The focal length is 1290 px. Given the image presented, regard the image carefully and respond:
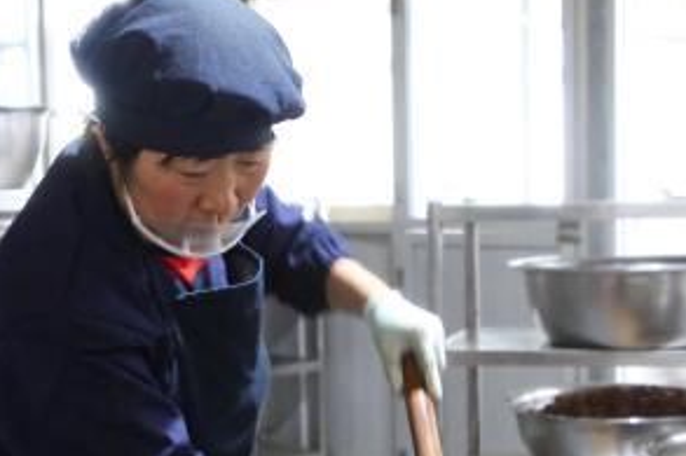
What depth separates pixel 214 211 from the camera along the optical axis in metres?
1.50

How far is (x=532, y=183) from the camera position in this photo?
5908mm

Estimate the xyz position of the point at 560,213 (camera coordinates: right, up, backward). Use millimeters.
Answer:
(579, 35, -3479)

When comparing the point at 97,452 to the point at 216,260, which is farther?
the point at 216,260

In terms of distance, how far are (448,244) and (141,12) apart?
4.76 m

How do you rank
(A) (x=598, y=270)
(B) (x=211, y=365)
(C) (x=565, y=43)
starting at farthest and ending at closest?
1. (C) (x=565, y=43)
2. (A) (x=598, y=270)
3. (B) (x=211, y=365)

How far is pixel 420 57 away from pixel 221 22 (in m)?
4.97

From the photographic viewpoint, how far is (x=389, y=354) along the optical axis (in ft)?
6.14

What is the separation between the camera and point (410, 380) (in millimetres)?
1813

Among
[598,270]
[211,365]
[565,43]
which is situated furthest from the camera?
[565,43]

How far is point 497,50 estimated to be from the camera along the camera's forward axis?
6001 millimetres

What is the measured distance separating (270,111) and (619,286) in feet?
6.52

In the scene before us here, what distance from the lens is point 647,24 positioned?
583 centimetres

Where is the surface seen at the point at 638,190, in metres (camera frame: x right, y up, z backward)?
(1.24, 0.15, -5.51)

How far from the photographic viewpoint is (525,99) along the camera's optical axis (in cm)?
591

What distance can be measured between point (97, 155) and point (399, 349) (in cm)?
56

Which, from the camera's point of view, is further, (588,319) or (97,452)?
(588,319)

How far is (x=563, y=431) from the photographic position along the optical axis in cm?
343

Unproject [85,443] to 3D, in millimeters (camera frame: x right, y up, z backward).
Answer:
(-269, -225, -1327)

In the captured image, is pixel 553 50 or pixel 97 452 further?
pixel 553 50

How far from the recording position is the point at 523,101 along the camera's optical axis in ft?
19.4

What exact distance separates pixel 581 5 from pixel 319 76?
1922mm

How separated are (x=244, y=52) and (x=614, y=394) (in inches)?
102
